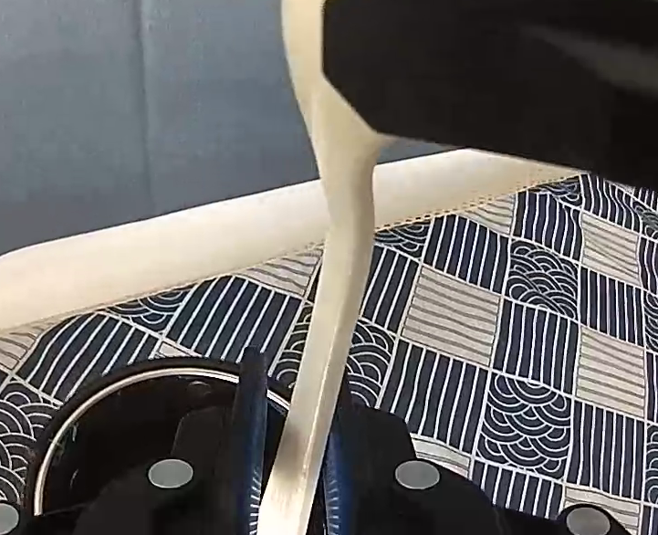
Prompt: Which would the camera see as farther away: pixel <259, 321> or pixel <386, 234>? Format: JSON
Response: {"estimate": "pixel <386, 234>"}

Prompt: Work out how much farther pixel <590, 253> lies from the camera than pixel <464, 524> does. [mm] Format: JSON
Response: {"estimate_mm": 428}

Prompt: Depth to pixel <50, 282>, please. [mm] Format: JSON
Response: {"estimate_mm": 372}

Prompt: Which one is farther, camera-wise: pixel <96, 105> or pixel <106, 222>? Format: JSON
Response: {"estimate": "pixel <106, 222>"}

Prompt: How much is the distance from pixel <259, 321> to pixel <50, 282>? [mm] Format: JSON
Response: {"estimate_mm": 156}

